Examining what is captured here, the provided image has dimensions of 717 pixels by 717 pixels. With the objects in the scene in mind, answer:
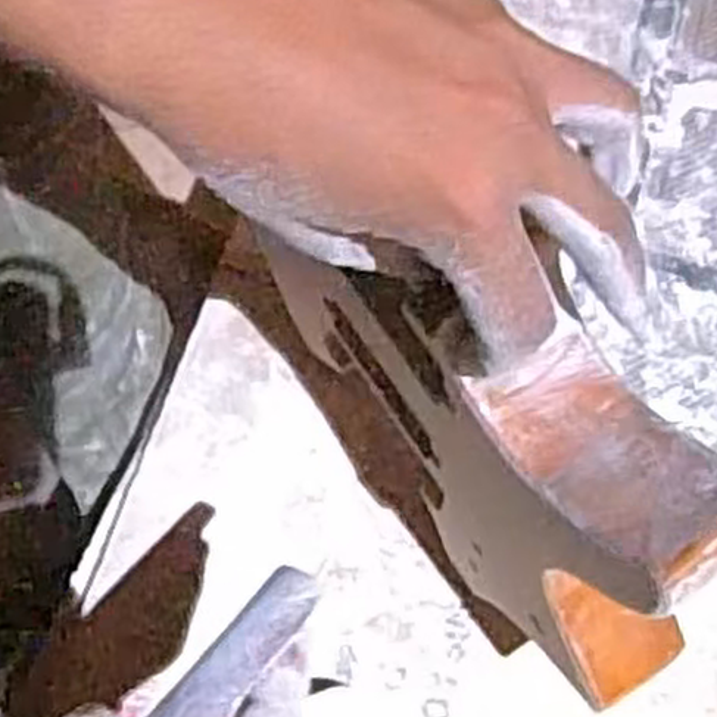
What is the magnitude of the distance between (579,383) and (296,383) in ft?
0.88

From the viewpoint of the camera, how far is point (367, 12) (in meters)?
0.27

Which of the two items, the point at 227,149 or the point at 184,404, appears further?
the point at 184,404

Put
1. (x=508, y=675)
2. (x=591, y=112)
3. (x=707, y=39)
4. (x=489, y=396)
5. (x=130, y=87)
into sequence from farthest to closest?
(x=707, y=39) > (x=508, y=675) > (x=489, y=396) > (x=591, y=112) > (x=130, y=87)

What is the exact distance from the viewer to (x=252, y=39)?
0.26m

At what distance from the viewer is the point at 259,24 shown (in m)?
0.26

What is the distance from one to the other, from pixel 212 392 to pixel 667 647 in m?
0.26

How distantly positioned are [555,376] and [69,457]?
36.8cm

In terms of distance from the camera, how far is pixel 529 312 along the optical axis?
0.930 ft

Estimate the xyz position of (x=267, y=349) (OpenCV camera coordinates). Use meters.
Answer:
(-0.048, -0.005, 0.596)

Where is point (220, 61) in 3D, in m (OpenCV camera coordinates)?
(-0.032, -0.069, 0.261)

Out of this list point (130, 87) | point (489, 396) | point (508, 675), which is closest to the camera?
point (130, 87)

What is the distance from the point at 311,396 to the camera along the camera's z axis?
590mm

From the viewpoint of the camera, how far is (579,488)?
1.056 feet

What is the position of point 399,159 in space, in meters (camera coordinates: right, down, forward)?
(0.010, -0.047, 0.265)

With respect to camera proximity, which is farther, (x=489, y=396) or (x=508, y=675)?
(x=508, y=675)

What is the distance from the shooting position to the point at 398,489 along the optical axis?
0.59 meters

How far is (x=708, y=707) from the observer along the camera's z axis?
547mm

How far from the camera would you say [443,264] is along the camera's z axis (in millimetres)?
275

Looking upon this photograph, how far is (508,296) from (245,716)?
0.477ft

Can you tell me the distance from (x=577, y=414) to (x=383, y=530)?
24.3 centimetres

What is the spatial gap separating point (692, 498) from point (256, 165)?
0.465 ft

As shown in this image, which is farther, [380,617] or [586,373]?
[380,617]
